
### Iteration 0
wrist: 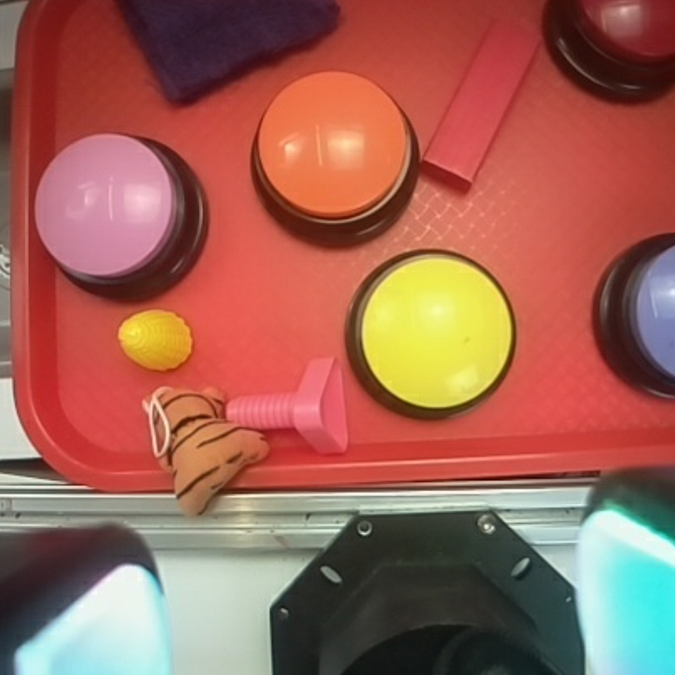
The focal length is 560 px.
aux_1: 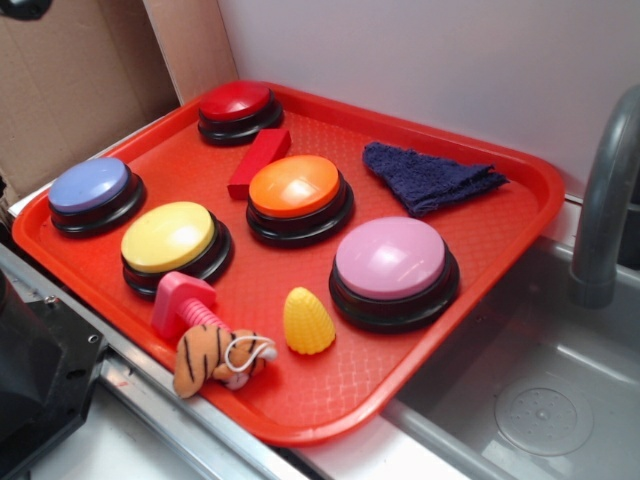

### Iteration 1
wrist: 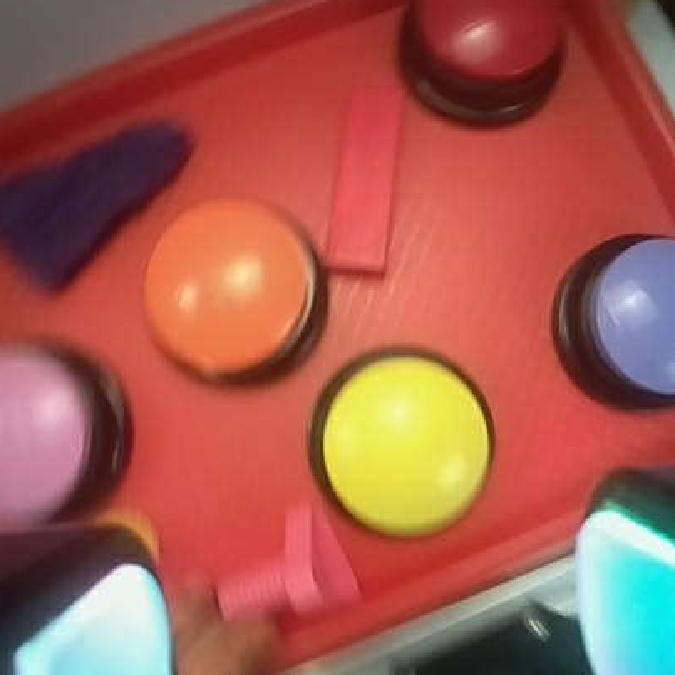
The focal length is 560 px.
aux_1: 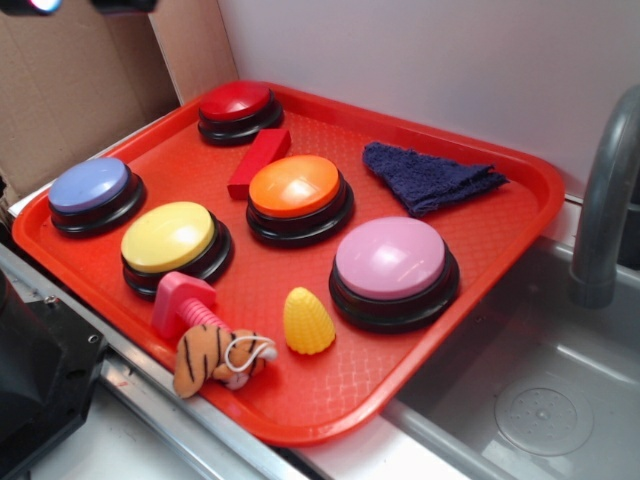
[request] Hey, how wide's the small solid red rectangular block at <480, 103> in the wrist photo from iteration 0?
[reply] 0.03 metres.
